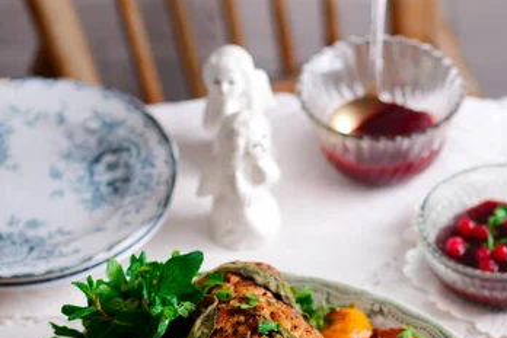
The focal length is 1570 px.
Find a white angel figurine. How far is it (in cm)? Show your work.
Pixel: (239, 150)
Endpoints: (232, 45), (245, 248)
Size in pixels = √((245 − 232)² + (248 − 45)²) = 203 px
Real size ≈ 17.0 cm
Depth = focal length × real size / size in pixels = 1570 × 17.0 / 203 = 131.5 cm
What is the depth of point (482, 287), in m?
1.24
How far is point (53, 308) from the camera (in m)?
1.30
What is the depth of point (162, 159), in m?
1.40
